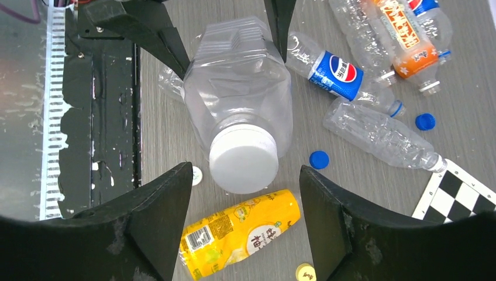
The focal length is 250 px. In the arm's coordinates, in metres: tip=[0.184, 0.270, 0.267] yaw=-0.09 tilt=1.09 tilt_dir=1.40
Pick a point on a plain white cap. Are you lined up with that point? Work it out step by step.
Plain white cap: at (244, 167)
Spot straight below the gripper: (244, 169)
Gap right in the image ≈ 0.000 m
Gap up in the image ≈ 0.001 m
Image right, in the arm's axes = (cos(yaw), sin(yaw)) = (cos(-0.09), sin(-0.09)) = (0.996, -0.090)
Image up, in the arm's axes = (-sin(yaw), cos(yaw)) = (0.090, 0.996)
Move = gap right × image right + gap up × image up = 0.000 × (0.996, -0.090) + 0.001 × (0.090, 0.996) = (0.000, 0.001) m
Goal = tip + move = (0.184, 0.270) + (0.000, 0.001) = (0.184, 0.271) m
Length of the move = √(0.000² + 0.001²) = 0.001 m
Lined up (within 0.02 m)? 0.001 < 0.02, so yes
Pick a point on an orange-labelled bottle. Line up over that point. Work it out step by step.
Orange-labelled bottle: at (403, 35)
Spot straight below the gripper: (244, 169)
Gap right in the image ≈ 0.295 m
Gap up in the image ≈ 0.245 m
Image right, in the arm's axes = (cos(yaw), sin(yaw)) = (cos(-0.09), sin(-0.09)) = (0.996, -0.090)
Image up, in the arm's axes = (-sin(yaw), cos(yaw)) = (0.090, 0.996)
Move = gap right × image right + gap up × image up = 0.295 × (0.996, -0.090) + 0.245 × (0.090, 0.996) = (0.316, 0.217) m
Goal = tip + move = (0.184, 0.270) + (0.316, 0.217) = (0.500, 0.487) m
Length of the move = √(0.316² + 0.217²) = 0.383 m
Lined up already (within 0.02 m)? 0.383 ≥ 0.02, so no
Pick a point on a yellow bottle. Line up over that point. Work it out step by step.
Yellow bottle: at (240, 231)
Spot straight below the gripper: (244, 169)
Gap right in the image ≈ 0.022 m
Gap up in the image ≈ -0.064 m
Image right, in the arm's axes = (cos(yaw), sin(yaw)) = (cos(-0.09), sin(-0.09)) = (0.996, -0.090)
Image up, in the arm's axes = (-sin(yaw), cos(yaw)) = (0.090, 0.996)
Move = gap right × image right + gap up × image up = 0.022 × (0.996, -0.090) + (-0.064) × (0.090, 0.996) = (0.016, -0.066) m
Goal = tip + move = (0.184, 0.270) + (0.016, -0.066) = (0.200, 0.204) m
Length of the move = √(0.016² + (-0.066)²) = 0.068 m
Lined up already (within 0.02 m)? 0.068 ≥ 0.02, so no
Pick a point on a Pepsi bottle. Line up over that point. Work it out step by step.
Pepsi bottle: at (336, 67)
Spot straight below the gripper: (244, 169)
Gap right in the image ≈ 0.172 m
Gap up in the image ≈ 0.179 m
Image right, in the arm's axes = (cos(yaw), sin(yaw)) = (cos(-0.09), sin(-0.09)) = (0.996, -0.090)
Image up, in the arm's axes = (-sin(yaw), cos(yaw)) = (0.090, 0.996)
Move = gap right × image right + gap up × image up = 0.172 × (0.996, -0.090) + 0.179 × (0.090, 0.996) = (0.187, 0.163) m
Goal = tip + move = (0.184, 0.270) + (0.187, 0.163) = (0.371, 0.433) m
Length of the move = √(0.187² + 0.163²) = 0.248 m
Lined up already (within 0.02 m)? 0.248 ≥ 0.02, so no
